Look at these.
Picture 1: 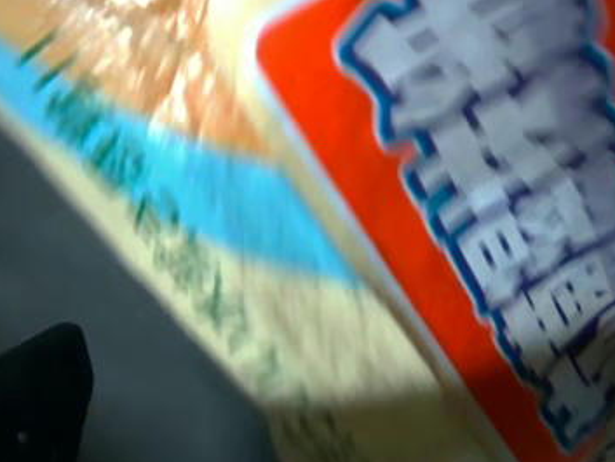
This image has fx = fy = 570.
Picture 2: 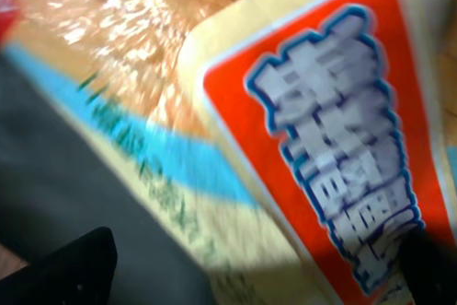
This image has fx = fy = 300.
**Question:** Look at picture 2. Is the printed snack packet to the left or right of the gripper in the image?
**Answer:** Right.

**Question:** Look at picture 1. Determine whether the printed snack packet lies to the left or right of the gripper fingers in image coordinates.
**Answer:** Right.

